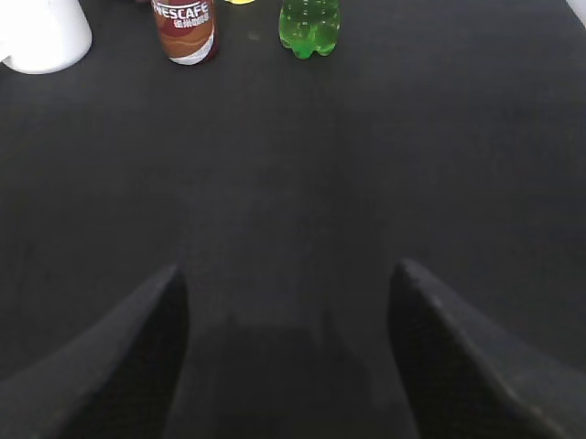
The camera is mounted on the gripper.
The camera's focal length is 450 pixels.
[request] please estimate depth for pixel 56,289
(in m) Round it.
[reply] 0.28 m
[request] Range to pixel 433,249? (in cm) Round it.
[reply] 29 cm
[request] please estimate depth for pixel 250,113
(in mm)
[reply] 367 mm
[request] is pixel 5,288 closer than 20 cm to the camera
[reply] No
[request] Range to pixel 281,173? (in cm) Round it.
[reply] 33 cm
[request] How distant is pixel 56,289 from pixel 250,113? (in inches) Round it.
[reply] 7 in
